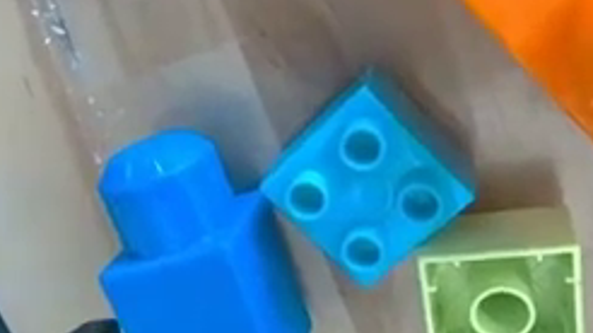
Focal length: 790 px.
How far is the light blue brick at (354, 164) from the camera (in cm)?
16.0
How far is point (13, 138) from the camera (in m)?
0.196
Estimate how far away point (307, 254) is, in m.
0.195
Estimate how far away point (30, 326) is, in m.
0.221
